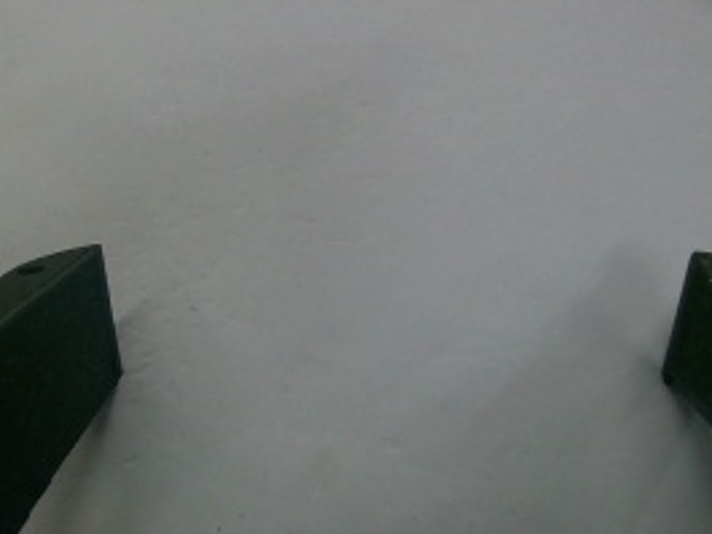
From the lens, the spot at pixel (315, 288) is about 104 millimeters away.
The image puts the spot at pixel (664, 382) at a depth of 98 millimeters.
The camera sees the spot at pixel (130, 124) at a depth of 119 millimeters.
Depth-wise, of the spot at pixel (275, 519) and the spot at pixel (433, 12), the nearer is the spot at pixel (275, 519).
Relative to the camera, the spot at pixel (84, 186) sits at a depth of 112 millimeters.
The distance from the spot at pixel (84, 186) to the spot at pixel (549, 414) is 94 millimeters.
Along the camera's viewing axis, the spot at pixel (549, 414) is 95 millimeters out.
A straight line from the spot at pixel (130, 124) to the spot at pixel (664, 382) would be 111 millimeters long.
